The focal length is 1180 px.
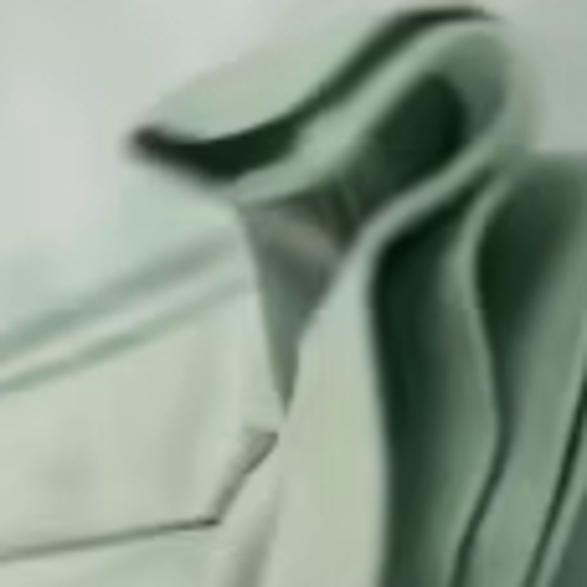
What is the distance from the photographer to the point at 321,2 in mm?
236

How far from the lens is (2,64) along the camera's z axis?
339 millimetres

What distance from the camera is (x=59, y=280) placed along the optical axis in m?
0.331

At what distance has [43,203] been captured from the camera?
333 millimetres

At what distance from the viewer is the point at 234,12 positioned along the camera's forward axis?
0.257 m

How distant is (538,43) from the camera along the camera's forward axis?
197mm

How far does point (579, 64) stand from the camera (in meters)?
0.191

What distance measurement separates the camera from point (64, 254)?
1.075 ft

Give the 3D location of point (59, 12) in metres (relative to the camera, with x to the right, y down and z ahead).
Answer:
(-0.059, -0.070, 0.313)

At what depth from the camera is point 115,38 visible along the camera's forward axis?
0.294 metres

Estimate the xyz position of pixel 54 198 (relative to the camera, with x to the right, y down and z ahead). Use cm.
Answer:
(-6.5, -2.5, 32.7)

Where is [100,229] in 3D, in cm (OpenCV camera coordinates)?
(-5.0, -1.6, 31.0)
